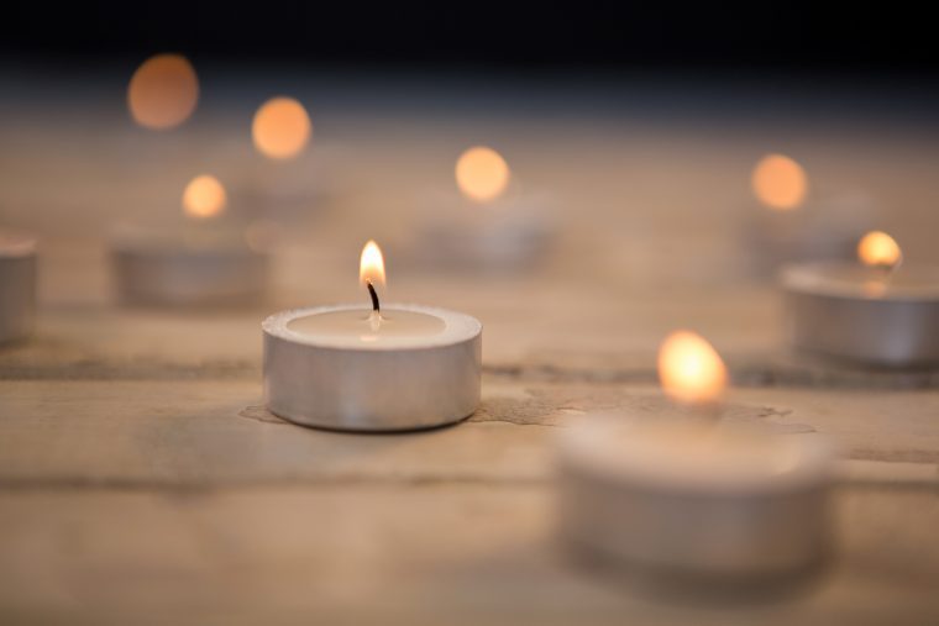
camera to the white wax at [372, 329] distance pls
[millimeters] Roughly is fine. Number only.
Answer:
317
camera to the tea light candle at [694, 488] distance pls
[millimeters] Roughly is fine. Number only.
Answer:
249
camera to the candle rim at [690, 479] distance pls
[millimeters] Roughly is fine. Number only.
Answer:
250
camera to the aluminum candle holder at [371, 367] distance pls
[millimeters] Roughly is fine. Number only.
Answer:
303
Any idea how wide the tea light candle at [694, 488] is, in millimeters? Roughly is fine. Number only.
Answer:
38
